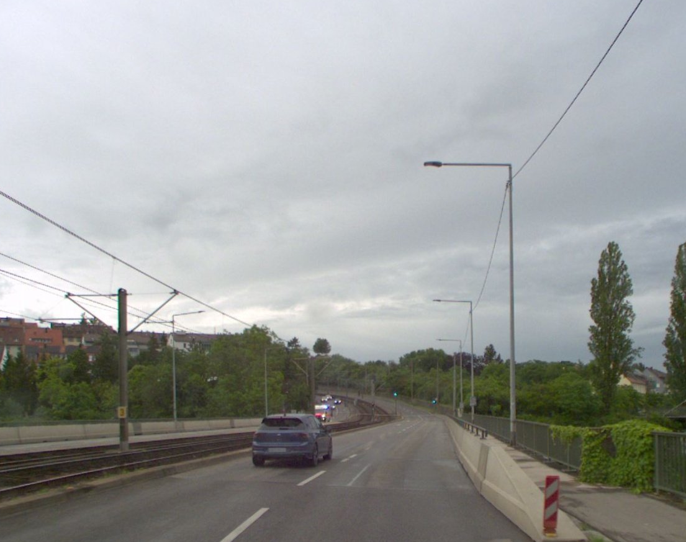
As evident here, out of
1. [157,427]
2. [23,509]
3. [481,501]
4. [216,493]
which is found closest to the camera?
[23,509]

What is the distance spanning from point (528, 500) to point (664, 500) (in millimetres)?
2821

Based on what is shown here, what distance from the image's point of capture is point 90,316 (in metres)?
21.7

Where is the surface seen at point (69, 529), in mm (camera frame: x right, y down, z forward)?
(-3429, 3133, 6980)

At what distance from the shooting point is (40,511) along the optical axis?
8186 mm

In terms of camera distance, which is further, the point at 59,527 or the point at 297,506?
the point at 297,506

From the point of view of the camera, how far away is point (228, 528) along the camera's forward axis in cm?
713

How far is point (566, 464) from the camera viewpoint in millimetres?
13817

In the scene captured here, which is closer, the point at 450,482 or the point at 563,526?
the point at 563,526

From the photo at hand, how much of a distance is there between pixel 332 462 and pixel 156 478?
222 inches

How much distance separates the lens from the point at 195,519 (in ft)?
25.2

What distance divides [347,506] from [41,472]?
8789mm

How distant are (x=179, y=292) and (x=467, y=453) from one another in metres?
11.6

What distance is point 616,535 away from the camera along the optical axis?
20.7 feet

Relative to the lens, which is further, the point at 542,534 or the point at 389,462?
the point at 389,462

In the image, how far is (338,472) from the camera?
14.0m

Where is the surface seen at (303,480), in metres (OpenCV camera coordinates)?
(-0.82, 4.36, 12.24)

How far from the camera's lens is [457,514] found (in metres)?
8.17

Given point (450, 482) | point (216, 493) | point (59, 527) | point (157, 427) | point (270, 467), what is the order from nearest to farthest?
1. point (59, 527)
2. point (216, 493)
3. point (450, 482)
4. point (270, 467)
5. point (157, 427)

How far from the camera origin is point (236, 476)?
510 inches

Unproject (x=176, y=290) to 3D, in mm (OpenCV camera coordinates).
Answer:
(-5859, 688, 21397)

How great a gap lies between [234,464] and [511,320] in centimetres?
1200

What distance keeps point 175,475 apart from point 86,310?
10.5 meters
